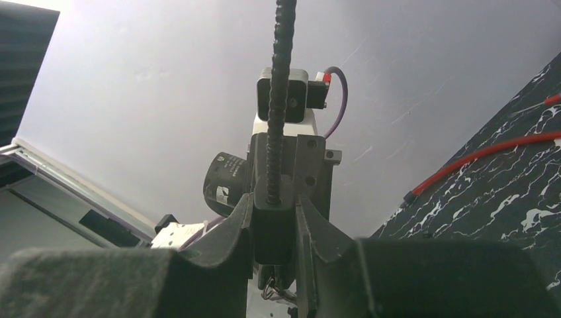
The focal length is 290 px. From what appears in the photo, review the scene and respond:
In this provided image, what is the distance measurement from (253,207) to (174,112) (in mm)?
690

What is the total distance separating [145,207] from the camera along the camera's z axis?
86.1 centimetres

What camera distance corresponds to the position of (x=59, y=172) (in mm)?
835

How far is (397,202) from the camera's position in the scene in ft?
2.52

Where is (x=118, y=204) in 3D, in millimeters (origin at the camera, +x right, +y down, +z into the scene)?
(-485, 127, 851)

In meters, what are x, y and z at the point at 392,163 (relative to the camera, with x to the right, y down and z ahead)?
(0.286, 0.005, 0.734)

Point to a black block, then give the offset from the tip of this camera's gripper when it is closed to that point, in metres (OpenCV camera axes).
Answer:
(272, 228), offset (-0.002, 0.010, -0.023)

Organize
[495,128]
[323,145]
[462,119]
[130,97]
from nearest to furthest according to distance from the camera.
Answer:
[323,145] < [495,128] < [462,119] < [130,97]

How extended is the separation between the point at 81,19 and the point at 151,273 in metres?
0.88

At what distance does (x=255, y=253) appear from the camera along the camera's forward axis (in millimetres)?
129

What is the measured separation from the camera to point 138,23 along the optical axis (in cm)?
67.4

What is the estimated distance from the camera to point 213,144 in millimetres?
766

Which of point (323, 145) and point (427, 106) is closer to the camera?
point (323, 145)

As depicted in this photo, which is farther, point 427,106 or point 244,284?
point 427,106

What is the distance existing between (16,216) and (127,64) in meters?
2.88

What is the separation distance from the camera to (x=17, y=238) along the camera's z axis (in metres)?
2.49

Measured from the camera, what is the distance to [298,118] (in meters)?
0.25

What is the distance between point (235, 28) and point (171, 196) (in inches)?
19.56

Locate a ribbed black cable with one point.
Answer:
(278, 99)
